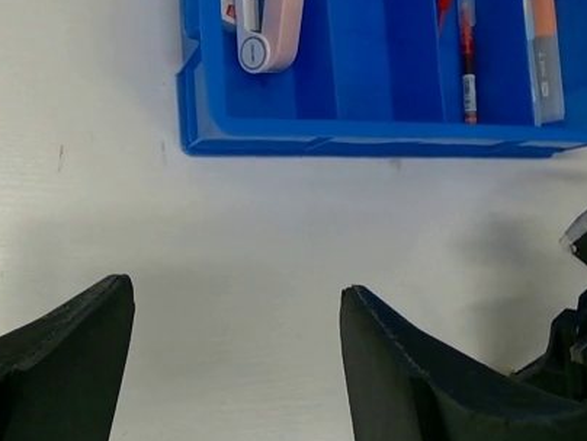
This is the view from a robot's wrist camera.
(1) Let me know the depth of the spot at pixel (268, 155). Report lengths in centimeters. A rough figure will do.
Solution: 40 centimeters
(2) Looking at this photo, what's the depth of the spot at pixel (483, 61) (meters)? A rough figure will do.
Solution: 0.47 meters
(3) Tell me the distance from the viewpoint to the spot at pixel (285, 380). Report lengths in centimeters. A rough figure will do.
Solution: 39 centimeters
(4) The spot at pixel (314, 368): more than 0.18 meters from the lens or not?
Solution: Yep
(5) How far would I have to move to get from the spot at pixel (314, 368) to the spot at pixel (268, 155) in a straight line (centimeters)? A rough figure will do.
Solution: 15 centimeters
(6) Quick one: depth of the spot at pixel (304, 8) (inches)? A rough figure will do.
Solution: 15 inches
